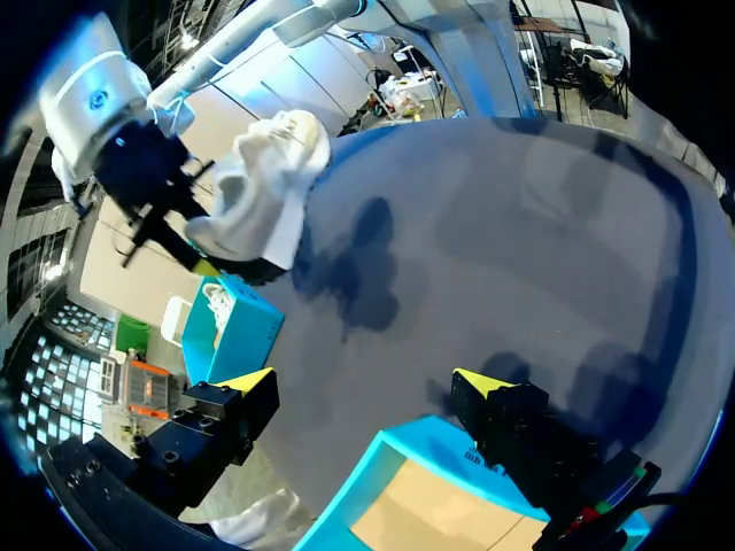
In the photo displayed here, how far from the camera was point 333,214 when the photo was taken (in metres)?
0.617

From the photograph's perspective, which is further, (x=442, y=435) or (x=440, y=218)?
(x=440, y=218)

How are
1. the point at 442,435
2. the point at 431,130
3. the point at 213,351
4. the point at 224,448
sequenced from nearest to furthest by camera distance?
1. the point at 224,448
2. the point at 442,435
3. the point at 431,130
4. the point at 213,351

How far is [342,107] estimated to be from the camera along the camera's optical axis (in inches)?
88.67

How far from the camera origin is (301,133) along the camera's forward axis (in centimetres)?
27.1

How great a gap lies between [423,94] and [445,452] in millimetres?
2683

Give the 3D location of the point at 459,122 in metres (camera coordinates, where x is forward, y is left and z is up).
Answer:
(0.486, -0.240, 0.404)

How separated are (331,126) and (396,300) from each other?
2615 mm

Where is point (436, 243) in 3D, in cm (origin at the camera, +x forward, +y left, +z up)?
(40.9, -12.5, 6.5)

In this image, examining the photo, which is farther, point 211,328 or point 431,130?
point 211,328

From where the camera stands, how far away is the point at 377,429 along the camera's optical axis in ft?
1.109

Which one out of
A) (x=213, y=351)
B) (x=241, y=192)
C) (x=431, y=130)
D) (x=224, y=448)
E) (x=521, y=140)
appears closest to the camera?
(x=224, y=448)

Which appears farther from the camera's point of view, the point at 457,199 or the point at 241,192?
the point at 457,199

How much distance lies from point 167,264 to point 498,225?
105.61 inches

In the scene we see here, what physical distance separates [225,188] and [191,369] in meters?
0.615

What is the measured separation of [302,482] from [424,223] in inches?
22.99

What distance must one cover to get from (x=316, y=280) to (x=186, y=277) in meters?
2.312

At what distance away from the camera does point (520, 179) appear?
0.348m

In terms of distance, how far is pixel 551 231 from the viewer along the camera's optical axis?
0.956 ft

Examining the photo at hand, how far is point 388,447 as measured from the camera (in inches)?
8.46

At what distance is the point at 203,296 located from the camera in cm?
71.1

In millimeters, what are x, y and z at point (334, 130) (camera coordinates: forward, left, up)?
(2350, 346, 1707)

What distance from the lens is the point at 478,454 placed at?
19.9 cm
